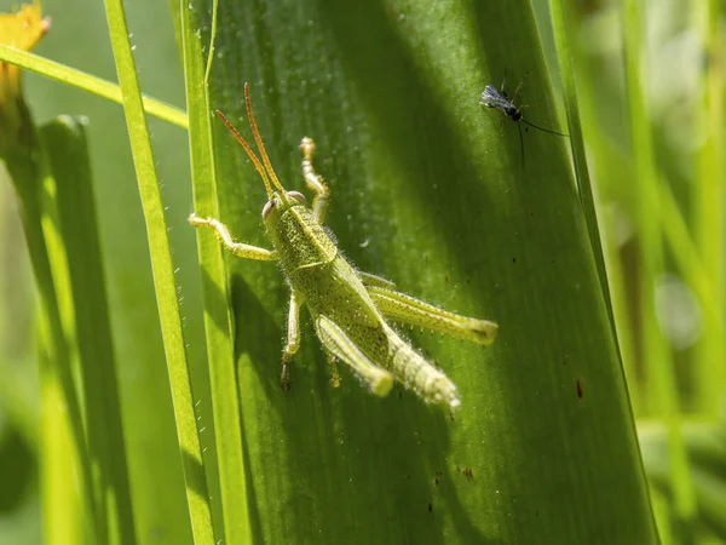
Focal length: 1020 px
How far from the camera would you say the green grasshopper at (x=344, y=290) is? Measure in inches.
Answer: 2.7 in
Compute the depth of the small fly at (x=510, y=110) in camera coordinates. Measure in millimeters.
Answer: 56 mm
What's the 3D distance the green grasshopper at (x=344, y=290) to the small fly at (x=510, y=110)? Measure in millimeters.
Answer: 18 mm
